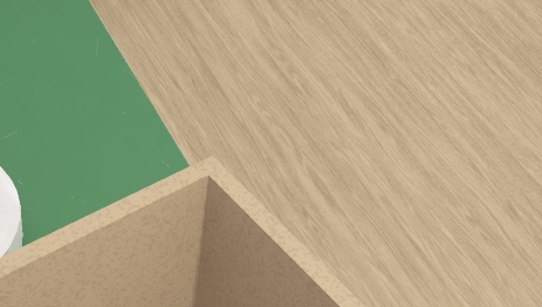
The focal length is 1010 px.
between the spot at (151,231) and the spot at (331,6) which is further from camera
The spot at (331,6)
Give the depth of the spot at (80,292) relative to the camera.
1.3 ft
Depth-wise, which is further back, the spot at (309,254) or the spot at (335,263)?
The spot at (335,263)
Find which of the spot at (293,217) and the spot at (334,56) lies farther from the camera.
The spot at (334,56)
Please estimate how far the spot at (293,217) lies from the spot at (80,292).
4.3 ft
